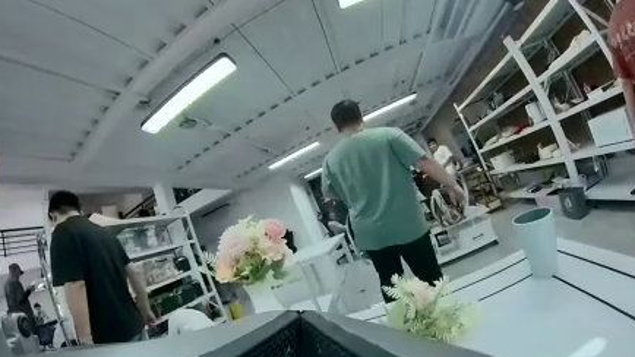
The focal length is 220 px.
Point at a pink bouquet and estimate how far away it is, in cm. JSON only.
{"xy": [255, 253], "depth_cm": 38.9}
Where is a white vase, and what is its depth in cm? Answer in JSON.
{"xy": [261, 294], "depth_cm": 43.3}
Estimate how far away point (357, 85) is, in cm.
355.6
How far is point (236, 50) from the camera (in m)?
1.956
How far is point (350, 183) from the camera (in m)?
1.257
